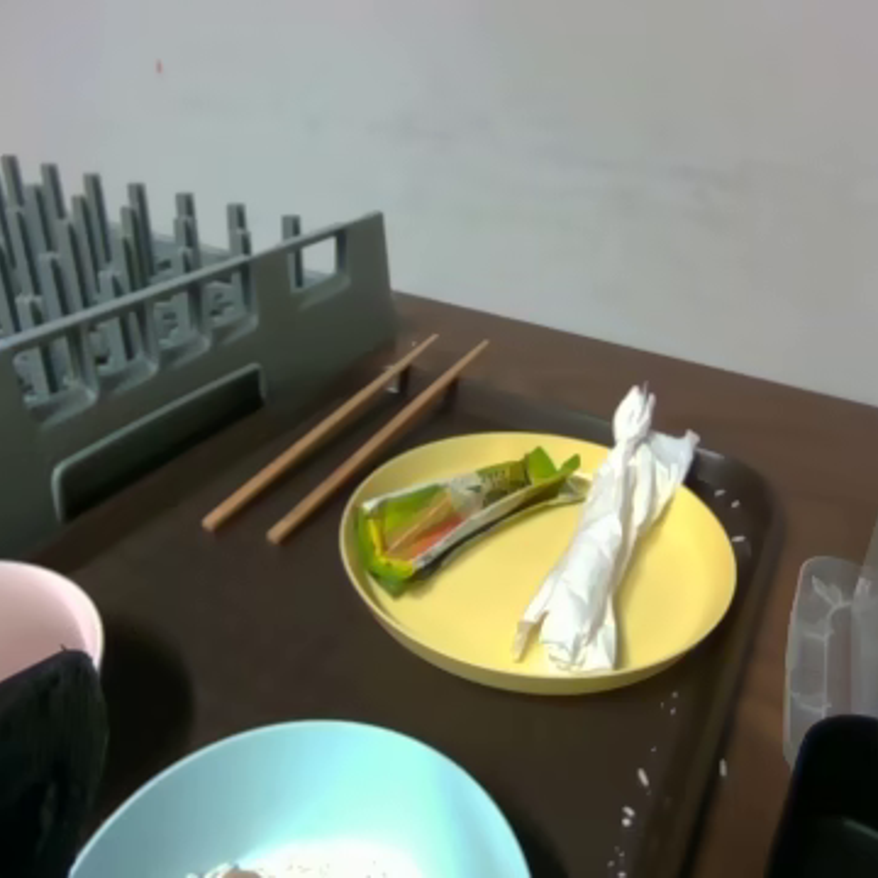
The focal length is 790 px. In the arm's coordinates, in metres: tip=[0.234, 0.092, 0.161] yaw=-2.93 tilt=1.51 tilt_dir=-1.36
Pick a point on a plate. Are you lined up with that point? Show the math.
Plate: at (454, 613)
Going straight down, the gripper lands: below the picture
Error right in the picture: about -0.009 m
Error up in the picture: about 0.204 m
Picture right, in the arm's axes = (cos(yaw), sin(yaw)) = (cos(-2.93), sin(-2.93)) = (-0.978, -0.210)
Picture up, in the arm's axes = (-sin(yaw), cos(yaw)) = (0.210, -0.978)
Move = error right * picture right + error up * picture up = -0.009 * (-0.978, -0.210) + 0.204 * (0.210, -0.978) = (0.052, -0.198) m
New position = tip + move = (0.234, 0.092) + (0.052, -0.198) = (0.286, -0.106) m
Length of the move = sqrt(0.052^2 + (-0.198)^2) = 0.205 m
Lined up (within 0.02 m)? 0.205 >= 0.02, so no
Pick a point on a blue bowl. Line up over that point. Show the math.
Blue bowl: at (347, 784)
Going straight down, the gripper lands: below the picture
Error right in the picture: about -0.039 m
Error up in the picture: about 0.094 m
Picture right, in the arm's axes = (cos(yaw), sin(yaw)) = (cos(-2.93), sin(-2.93)) = (-0.978, -0.210)
Picture up, in the arm's axes = (-sin(yaw), cos(yaw)) = (0.210, -0.978)
Move = error right * picture right + error up * picture up = -0.039 * (-0.978, -0.210) + 0.094 * (0.210, -0.978) = (0.058, -0.084) m
New position = tip + move = (0.234, 0.092) + (0.058, -0.084) = (0.292, 0.008) m
Length of the move = sqrt(0.058^2 + (-0.084)^2) = 0.102 m
Already lined up (within 0.02 m)? 0.102 >= 0.02, so no
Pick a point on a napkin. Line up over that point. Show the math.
Napkin: at (640, 476)
Going straight down, the gripper lands: below the picture
Error right in the picture: about 0.082 m
Error up in the picture: about 0.282 m
Picture right, in the arm's axes = (cos(yaw), sin(yaw)) = (cos(-2.93), sin(-2.93)) = (-0.978, -0.210)
Picture up, in the arm's axes = (-sin(yaw), cos(yaw)) = (0.210, -0.978)
Move = error right * picture right + error up * picture up = 0.082 * (-0.978, -0.210) + 0.282 * (0.210, -0.978) = (-0.021, -0.293) m
New position = tip + move = (0.234, 0.092) + (-0.021, -0.293) = (0.213, -0.201) m
Length of the move = sqrt((-0.021)^2 + (-0.293)^2) = 0.294 m
Already lined up (within 0.02 m)? 0.294 >= 0.02, so no
